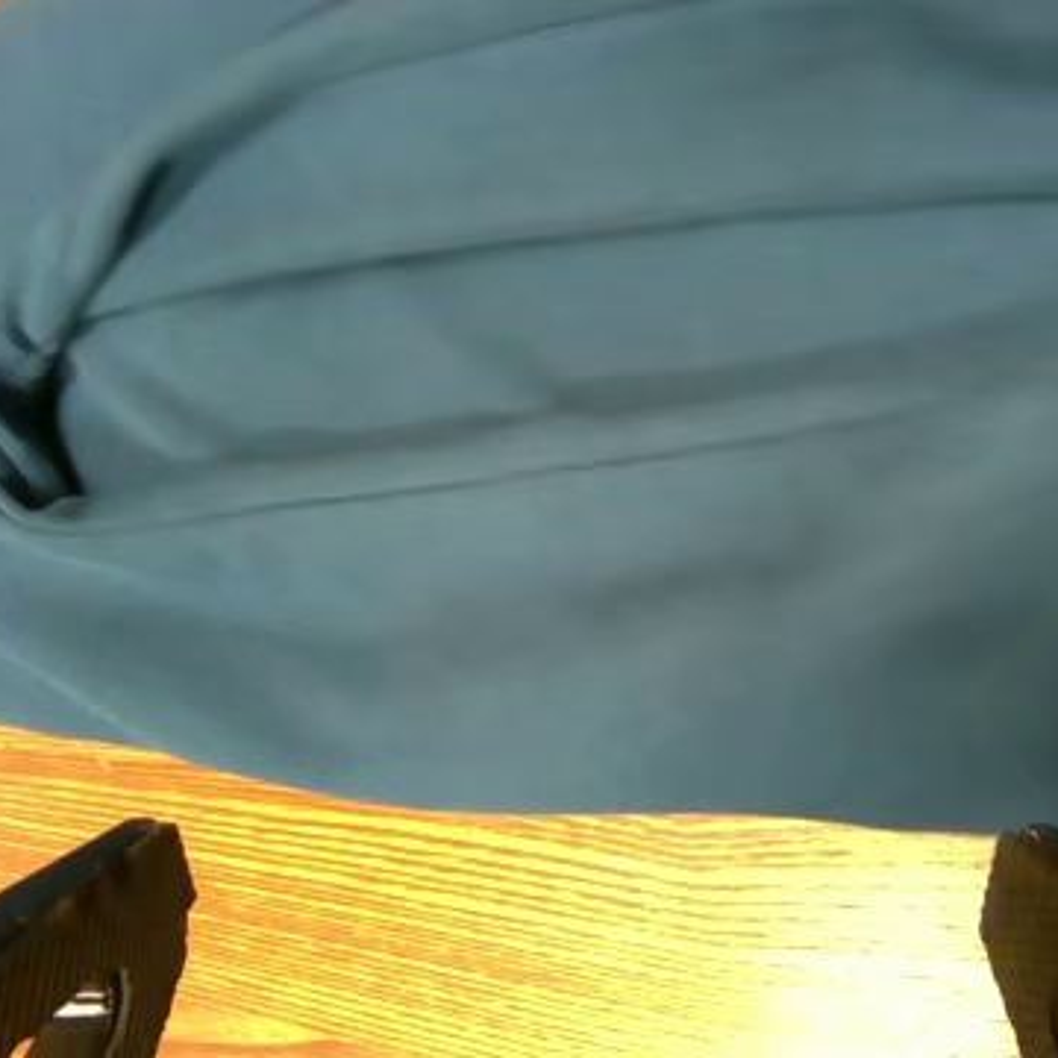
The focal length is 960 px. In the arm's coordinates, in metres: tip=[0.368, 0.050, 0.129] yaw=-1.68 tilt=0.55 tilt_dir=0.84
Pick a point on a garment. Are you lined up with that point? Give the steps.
Garment: at (512, 407)
Where the gripper would land: (856, 612)
Gap right in the image ≈ -0.093 m
Gap up in the image ≈ 0.046 m
Image right, in the arm's axes = (cos(yaw), sin(yaw)) = (cos(-1.68), sin(-1.68)) = (-0.109, -0.994)
Image up, in the arm's axes = (-sin(yaw), cos(yaw)) = (0.994, -0.109)
Move = gap right × image right + gap up × image up = -0.093 × (-0.109, -0.994) + 0.046 × (0.994, -0.109) = (0.056, 0.087) m
Goal = tip + move = (0.368, 0.050) + (0.056, 0.087) = (0.424, 0.137) m
Length of the move = √(0.056² + 0.087²) = 0.103 m
Lined up (within 0.02 m)? 0.103 ≥ 0.02, so no
